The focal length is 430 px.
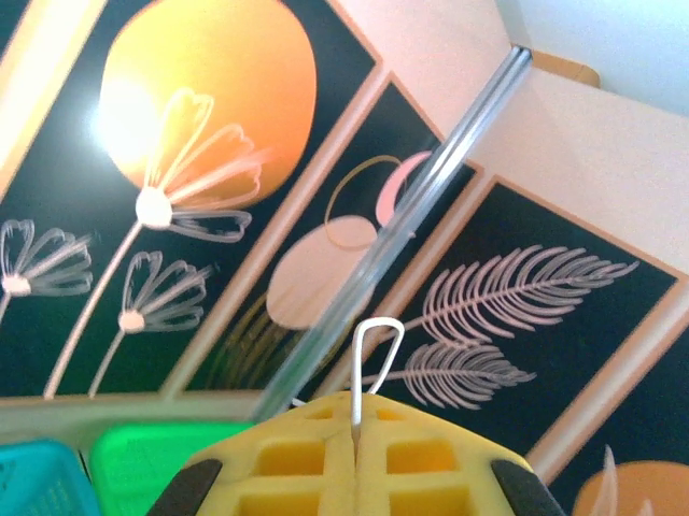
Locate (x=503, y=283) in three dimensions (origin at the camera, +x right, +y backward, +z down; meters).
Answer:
(0.270, -0.715, 0.038)

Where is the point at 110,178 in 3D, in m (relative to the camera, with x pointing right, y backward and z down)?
(-0.246, -0.449, -0.087)

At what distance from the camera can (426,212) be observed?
0.818 meters

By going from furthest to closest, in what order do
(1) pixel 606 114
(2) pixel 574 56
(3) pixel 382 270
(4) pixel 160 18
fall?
(2) pixel 574 56 → (3) pixel 382 270 → (1) pixel 606 114 → (4) pixel 160 18

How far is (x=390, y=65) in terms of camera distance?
606mm

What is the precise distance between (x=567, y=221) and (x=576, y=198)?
0.133 ft

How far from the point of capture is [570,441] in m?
0.616

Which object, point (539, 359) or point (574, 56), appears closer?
point (539, 359)

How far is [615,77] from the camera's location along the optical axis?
2641 millimetres

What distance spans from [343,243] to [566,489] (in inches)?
20.16

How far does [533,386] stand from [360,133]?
47.4 cm

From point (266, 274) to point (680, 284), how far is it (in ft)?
1.970

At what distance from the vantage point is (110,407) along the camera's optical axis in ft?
2.072

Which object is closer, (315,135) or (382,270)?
(315,135)

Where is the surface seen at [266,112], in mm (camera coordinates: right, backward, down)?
(-93, -522, -182)

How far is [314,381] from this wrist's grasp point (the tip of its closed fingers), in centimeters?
81.6

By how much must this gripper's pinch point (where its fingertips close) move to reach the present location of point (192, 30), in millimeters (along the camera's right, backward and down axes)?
(-150, -324, -262)

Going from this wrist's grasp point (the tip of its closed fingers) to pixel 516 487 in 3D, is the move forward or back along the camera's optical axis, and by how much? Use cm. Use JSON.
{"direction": "back", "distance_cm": 3.6}

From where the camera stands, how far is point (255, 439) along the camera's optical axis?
7.1 centimetres

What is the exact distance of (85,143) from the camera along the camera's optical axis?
0.414m

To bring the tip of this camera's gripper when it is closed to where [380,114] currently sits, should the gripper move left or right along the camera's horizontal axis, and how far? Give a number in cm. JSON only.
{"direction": "right", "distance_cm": 5.7}

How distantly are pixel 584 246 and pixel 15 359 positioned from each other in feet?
2.592

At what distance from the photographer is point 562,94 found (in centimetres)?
72.3

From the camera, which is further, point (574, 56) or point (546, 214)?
point (574, 56)

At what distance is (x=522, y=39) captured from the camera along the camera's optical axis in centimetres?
287.9

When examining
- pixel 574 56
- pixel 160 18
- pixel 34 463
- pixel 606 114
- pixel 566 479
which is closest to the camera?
pixel 160 18

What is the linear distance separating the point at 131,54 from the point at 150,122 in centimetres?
6.7
